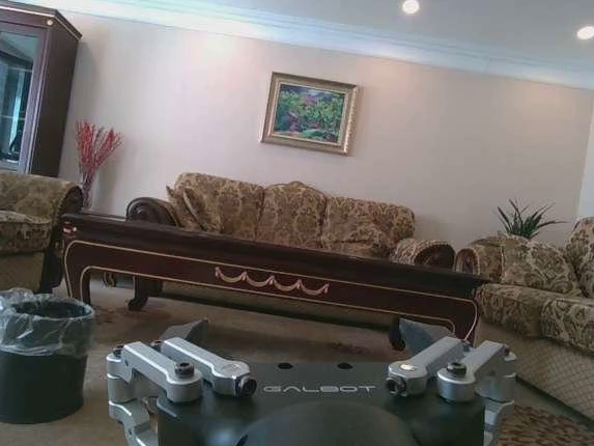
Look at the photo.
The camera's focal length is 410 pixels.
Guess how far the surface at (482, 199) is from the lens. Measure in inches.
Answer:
147.4 inches, roughly.
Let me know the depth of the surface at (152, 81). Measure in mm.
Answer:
3684 millimetres from the camera.
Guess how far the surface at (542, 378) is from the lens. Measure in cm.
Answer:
The depth is 177.2 centimetres.
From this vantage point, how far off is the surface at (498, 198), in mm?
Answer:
3749 millimetres from the camera.
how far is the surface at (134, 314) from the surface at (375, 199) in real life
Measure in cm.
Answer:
My estimate is 234.2 centimetres.
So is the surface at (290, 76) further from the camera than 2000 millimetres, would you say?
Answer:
yes
